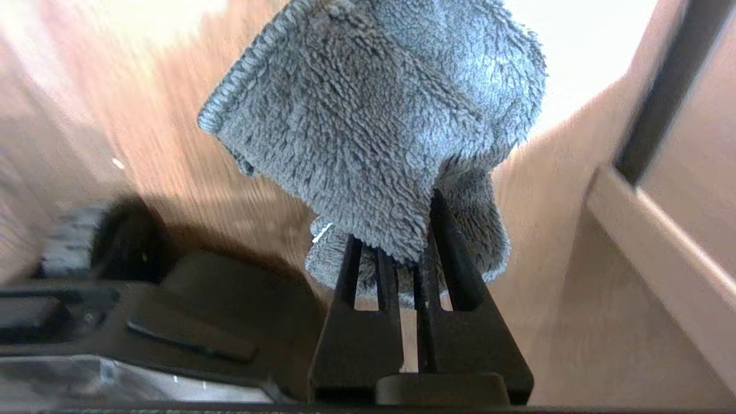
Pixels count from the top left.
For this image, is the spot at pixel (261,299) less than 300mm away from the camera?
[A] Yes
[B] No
B
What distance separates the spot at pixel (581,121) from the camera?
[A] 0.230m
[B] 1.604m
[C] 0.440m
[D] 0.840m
C
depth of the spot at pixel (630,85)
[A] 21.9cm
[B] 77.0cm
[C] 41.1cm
C
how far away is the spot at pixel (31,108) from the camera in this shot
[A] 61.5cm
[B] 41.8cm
B
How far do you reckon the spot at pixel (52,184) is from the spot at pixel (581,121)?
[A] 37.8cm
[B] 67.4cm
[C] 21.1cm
B
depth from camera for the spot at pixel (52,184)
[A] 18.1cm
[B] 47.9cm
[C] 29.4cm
B
